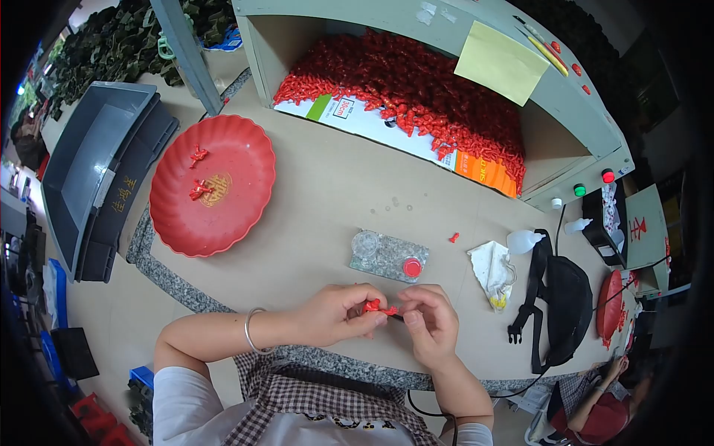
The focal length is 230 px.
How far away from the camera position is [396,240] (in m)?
0.34

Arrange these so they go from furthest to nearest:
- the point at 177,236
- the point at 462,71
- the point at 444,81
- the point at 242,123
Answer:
the point at 444,81, the point at 242,123, the point at 177,236, the point at 462,71

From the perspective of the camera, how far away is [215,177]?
36.6 centimetres

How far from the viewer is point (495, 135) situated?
42.5 cm

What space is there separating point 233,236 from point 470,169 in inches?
17.89

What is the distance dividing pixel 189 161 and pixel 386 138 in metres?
0.39

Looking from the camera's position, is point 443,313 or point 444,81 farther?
point 444,81

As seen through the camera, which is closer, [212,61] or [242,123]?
[242,123]

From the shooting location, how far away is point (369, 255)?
0.33 meters

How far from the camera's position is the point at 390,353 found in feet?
1.02

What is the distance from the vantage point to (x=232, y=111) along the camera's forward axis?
0.41 meters

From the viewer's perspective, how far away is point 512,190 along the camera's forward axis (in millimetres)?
403

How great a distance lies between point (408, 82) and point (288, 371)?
64.6cm

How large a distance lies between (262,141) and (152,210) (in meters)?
0.25

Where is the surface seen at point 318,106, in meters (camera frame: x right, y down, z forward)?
(-0.059, -0.205, 0.406)

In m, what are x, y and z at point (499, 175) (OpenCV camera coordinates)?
(0.322, -0.079, 0.410)

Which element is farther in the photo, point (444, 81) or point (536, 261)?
point (444, 81)

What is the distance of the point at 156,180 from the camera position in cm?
31.9

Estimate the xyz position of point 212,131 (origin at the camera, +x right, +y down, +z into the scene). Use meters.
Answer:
(-0.264, -0.156, 0.367)

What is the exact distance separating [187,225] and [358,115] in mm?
381

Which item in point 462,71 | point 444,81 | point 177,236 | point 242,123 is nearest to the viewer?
point 462,71

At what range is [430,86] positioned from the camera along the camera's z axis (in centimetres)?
42.0

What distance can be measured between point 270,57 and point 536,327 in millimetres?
760
